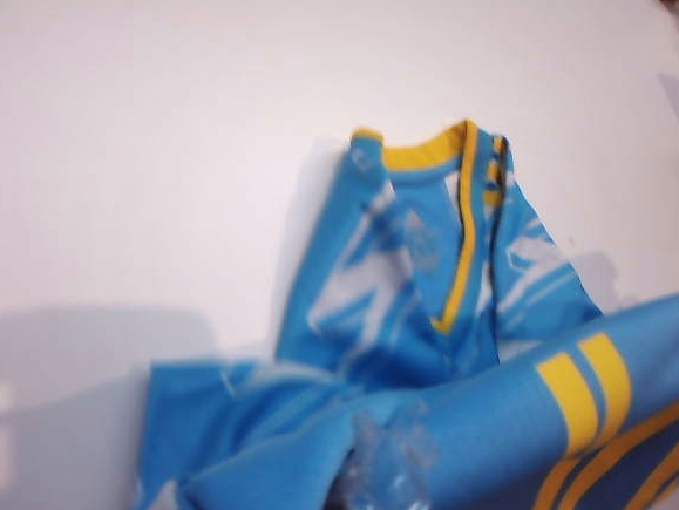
nearest pick (the spot at pixel (211, 126), the spot at pixel (27, 209)): spot at pixel (27, 209)
point-to-point distance the spot at pixel (304, 346)–the spot at pixel (278, 9) (centimeters): 21
the spot at pixel (373, 110) observed depth (centimeters): 35
